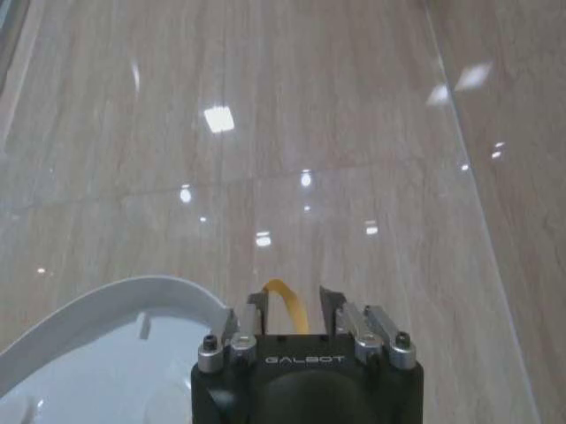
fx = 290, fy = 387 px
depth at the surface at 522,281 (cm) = 51
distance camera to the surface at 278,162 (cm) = 71
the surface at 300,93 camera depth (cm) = 76
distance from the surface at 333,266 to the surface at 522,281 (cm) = 34
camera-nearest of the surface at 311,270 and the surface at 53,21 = surface at 311,270
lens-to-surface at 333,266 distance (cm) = 61
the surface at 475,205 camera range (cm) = 62
